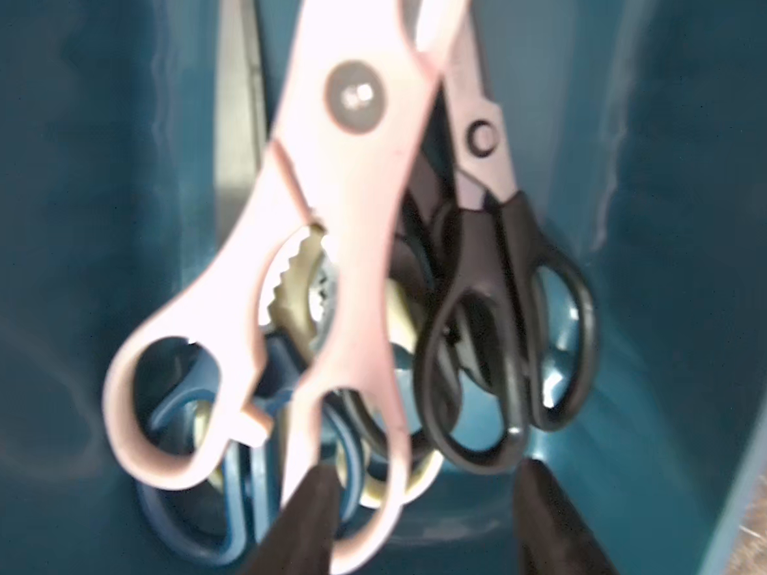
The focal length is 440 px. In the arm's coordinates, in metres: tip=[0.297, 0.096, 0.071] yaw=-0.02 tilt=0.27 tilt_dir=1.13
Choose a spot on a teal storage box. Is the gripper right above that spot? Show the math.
Teal storage box: at (0, 190)
Spot straight below the gripper: (400, 354)
Gap right in the image ≈ -0.077 m
Gap up in the image ≈ 0.060 m
Image right, in the arm's axes = (cos(yaw), sin(yaw)) = (cos(-0.02), sin(-0.02)) = (1.000, -0.020)
Image up, in the arm's axes = (-sin(yaw), cos(yaw)) = (0.020, 1.000)
Move = gap right · image right + gap up · image up = -0.077 · (1.000, -0.020) + 0.060 · (0.020, 1.000) = (-0.076, 0.062) m
Goal = tip + move = (0.297, 0.096) + (-0.076, 0.062) = (0.221, 0.158) m
Distance to move = √((-0.076)² + 0.062²) = 0.098 m
Lined up (within 0.02 m)? 0.098 ≥ 0.02, so no
